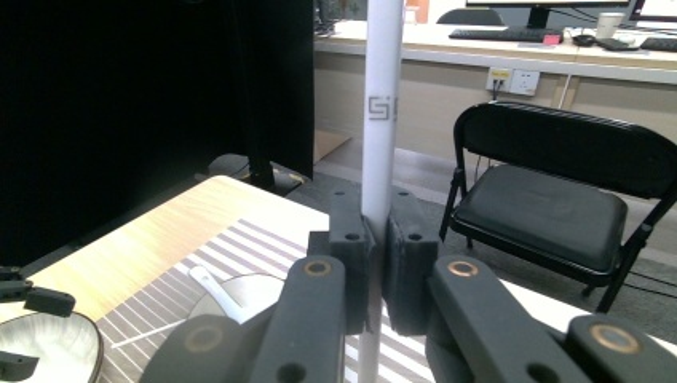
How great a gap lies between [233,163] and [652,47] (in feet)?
5.979

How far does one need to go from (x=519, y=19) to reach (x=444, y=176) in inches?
35.37

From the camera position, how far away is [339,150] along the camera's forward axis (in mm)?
2283

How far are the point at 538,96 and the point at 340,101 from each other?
2.928ft

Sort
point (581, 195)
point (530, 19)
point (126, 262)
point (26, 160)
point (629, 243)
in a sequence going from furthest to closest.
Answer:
point (530, 19) > point (26, 160) > point (581, 195) > point (629, 243) > point (126, 262)

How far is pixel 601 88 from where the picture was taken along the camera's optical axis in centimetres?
114.7

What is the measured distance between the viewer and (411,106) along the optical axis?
62.08 inches

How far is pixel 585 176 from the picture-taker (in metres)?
0.733

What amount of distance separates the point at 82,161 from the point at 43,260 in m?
0.396

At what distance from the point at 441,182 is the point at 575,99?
79.9cm

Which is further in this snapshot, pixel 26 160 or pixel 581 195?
pixel 26 160

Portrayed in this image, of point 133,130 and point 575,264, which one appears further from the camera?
point 133,130

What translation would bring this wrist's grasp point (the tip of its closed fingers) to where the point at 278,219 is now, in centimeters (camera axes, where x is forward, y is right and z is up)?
(47.8, -10.9, -4.3)

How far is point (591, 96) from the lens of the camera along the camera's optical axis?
3.846ft

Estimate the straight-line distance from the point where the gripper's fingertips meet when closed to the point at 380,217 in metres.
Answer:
0.026

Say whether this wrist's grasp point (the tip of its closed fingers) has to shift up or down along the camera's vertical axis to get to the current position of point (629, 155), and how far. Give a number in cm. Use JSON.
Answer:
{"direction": "up", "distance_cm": 7.0}

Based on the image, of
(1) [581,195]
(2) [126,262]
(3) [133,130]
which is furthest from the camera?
(3) [133,130]

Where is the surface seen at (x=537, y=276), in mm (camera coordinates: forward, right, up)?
(1276, 739, -322)

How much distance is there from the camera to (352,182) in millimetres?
1946

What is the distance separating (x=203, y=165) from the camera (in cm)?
173.5

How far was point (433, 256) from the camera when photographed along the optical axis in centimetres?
7.4

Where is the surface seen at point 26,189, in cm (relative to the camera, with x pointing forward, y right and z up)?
(113.3, -102.5, 0.3)

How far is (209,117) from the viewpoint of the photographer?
5.468ft

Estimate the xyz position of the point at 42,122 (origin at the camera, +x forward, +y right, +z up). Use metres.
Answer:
(1.110, -0.953, 0.220)

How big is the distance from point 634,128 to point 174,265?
78.2 centimetres

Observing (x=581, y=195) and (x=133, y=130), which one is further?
(x=133, y=130)

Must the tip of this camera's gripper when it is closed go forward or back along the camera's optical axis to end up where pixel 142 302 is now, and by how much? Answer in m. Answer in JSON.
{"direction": "forward", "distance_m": 0.339}
